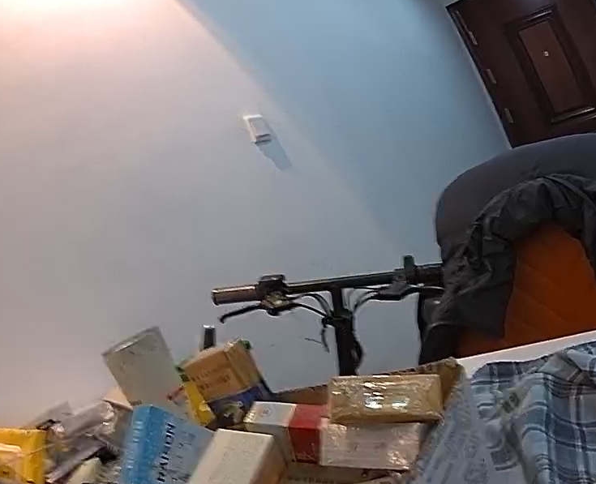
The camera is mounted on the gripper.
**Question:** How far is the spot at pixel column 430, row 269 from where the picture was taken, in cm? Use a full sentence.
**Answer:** The spot at pixel column 430, row 269 lies at roughly 86.7 cm from the camera.

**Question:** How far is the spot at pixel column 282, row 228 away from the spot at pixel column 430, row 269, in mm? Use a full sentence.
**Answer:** distance from the spot at pixel column 282, row 228 to the spot at pixel column 430, row 269 is roughly 722 mm

